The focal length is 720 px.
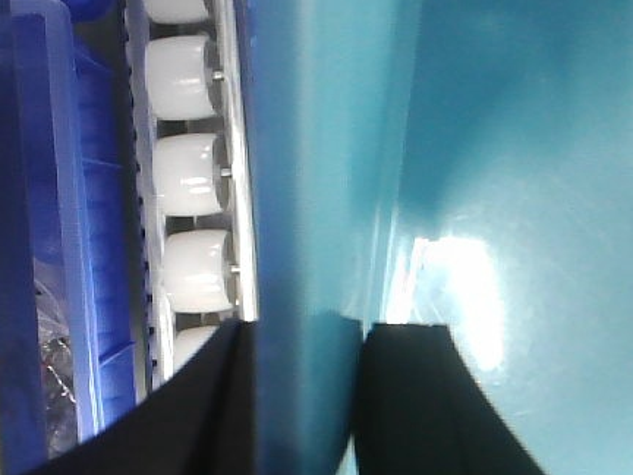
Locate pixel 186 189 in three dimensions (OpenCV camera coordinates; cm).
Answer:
(-4.7, -1.7, 26.2)

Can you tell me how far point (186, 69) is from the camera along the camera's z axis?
26.0 centimetres

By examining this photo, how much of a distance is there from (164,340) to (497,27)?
167mm

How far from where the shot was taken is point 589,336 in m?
0.203

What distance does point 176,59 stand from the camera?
26.1 centimetres

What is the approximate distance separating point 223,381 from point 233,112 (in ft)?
0.586

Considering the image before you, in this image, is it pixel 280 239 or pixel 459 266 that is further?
pixel 459 266

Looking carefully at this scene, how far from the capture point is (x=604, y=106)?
19.1 centimetres

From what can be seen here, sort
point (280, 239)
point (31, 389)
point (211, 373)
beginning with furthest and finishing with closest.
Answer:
1. point (31, 389)
2. point (211, 373)
3. point (280, 239)

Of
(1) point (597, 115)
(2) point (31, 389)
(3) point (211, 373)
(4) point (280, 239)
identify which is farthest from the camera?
(2) point (31, 389)

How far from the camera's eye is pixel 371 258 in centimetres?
17.9

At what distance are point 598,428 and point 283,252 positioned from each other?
162 millimetres

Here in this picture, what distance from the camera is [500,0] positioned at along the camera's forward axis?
0.639 ft

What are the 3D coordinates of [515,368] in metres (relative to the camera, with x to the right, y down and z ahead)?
(0.057, 0.038, 0.210)

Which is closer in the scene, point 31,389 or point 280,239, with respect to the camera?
point 280,239

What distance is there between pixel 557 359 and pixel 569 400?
0.012 m

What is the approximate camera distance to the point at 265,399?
0.091 metres

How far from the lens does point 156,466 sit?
0.248 feet

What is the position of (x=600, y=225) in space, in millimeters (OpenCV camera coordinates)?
(77, -3, 196)

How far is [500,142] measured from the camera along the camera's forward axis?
198mm

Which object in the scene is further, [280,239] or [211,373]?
[211,373]

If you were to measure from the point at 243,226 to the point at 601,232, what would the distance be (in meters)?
0.124

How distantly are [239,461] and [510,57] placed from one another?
5.78 inches
